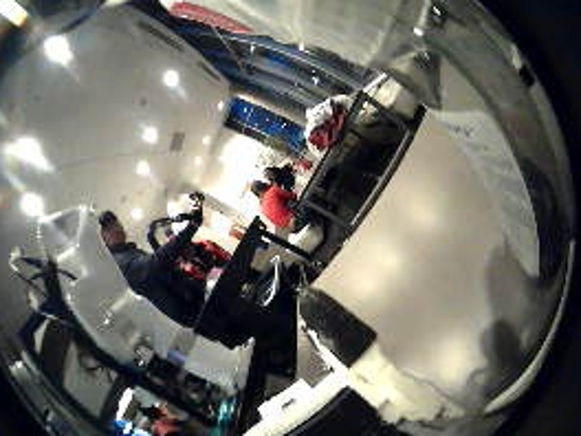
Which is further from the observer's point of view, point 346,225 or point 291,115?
point 291,115

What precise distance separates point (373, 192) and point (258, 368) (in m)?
1.300

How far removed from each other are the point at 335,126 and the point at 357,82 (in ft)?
8.984

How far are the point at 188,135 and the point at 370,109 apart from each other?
5.215m

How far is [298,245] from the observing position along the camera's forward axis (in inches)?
77.88

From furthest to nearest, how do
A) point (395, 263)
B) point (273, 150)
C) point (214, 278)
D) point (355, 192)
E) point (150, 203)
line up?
point (273, 150), point (150, 203), point (355, 192), point (214, 278), point (395, 263)

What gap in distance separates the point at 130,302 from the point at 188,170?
6.351 meters

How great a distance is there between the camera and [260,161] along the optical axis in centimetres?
612.6

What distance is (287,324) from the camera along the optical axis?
0.542 m

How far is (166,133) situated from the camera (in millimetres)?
3486

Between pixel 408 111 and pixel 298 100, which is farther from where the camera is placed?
pixel 298 100

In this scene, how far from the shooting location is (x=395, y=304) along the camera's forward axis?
158 millimetres

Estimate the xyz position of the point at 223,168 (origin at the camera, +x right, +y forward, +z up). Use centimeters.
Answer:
(-265.3, 622.8, 201.4)

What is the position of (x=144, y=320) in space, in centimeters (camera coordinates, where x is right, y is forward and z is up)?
(-32.0, 24.4, -23.0)

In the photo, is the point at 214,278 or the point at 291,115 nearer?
the point at 214,278

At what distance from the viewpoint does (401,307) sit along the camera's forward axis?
0.148m

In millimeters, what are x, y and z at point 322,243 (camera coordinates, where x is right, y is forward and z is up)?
(384, 1978, -300)

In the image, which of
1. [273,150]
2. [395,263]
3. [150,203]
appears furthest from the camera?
[273,150]

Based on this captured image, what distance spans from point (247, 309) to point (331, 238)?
142.4cm

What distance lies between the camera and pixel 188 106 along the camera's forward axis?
148.60 inches

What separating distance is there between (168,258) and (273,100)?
20.247ft

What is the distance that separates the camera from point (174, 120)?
3.558 m

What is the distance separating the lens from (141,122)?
2.549 m
